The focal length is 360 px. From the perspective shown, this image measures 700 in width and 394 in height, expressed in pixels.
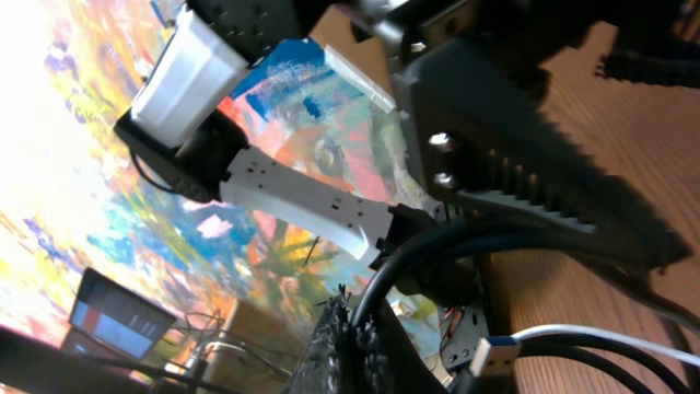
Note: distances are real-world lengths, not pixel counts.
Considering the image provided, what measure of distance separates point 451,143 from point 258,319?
5.296 feet

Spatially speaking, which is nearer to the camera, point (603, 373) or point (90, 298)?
point (603, 373)

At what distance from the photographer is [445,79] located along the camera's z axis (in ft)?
0.33

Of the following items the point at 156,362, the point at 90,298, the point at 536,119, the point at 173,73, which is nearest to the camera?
the point at 536,119

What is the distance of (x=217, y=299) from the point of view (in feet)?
5.17

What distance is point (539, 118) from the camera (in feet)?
0.32

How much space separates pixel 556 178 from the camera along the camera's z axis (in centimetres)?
9.3

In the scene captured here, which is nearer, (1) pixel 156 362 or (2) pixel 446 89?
(2) pixel 446 89

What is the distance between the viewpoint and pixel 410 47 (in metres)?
0.12

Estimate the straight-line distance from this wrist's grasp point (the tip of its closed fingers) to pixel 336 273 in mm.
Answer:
1302

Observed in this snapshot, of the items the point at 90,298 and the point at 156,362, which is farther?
the point at 156,362

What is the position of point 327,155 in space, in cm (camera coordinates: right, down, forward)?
(-5.6, -11.6, 105.2)

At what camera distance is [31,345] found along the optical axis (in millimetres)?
181

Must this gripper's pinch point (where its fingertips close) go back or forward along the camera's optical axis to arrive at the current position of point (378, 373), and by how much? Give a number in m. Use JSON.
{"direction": "back", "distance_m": 0.033}

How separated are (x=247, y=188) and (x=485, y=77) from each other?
33.3 centimetres

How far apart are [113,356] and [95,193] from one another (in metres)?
0.86

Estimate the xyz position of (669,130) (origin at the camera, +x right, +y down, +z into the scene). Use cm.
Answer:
(35.4, -7.0, 38.5)

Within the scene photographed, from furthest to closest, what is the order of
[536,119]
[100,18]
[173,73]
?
1. [100,18]
2. [173,73]
3. [536,119]

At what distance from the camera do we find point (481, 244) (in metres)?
0.11

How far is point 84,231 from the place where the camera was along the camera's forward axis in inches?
55.93

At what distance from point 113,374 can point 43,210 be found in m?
1.60

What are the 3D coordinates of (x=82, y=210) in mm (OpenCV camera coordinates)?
(-1015, 60, 1351)

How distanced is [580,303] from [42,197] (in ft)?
5.59

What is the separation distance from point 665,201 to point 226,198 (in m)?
0.46

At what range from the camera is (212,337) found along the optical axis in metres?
1.44

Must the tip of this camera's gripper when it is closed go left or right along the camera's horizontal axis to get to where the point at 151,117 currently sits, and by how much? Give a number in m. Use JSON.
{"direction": "left", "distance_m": 0.177}

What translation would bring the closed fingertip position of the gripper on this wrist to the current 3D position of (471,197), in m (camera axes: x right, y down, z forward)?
(0.043, -0.034, 0.027)
